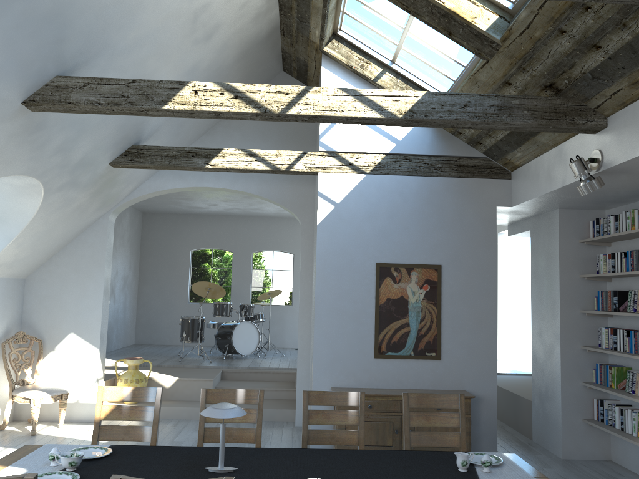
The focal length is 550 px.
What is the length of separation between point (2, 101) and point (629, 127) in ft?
15.1

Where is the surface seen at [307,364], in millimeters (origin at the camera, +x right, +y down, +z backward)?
(-160, 1648, -7287)

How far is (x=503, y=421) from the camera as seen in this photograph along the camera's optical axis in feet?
25.5

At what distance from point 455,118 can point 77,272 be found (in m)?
5.36

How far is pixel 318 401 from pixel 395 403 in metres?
1.86

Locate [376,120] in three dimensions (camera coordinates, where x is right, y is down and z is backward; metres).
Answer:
(0.45, -0.94, -4.37)

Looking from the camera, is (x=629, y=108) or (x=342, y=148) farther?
(x=342, y=148)

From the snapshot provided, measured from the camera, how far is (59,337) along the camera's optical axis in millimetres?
7192

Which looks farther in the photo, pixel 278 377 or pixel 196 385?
pixel 278 377

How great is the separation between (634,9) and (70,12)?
11.9 feet

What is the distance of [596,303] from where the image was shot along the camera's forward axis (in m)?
6.10

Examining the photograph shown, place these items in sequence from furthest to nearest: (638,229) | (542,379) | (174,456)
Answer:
(542,379) > (638,229) > (174,456)

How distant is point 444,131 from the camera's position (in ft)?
20.9

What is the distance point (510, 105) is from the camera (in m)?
4.37

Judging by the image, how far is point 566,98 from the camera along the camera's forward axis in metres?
4.39

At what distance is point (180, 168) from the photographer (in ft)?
20.7

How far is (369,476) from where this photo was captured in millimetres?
2994

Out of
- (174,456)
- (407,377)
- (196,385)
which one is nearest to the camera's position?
(174,456)

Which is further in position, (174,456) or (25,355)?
(25,355)

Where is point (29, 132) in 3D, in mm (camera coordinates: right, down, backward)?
(-2417, -891, -4605)

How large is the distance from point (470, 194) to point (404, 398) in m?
2.98

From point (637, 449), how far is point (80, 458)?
209 inches

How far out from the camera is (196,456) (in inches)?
129
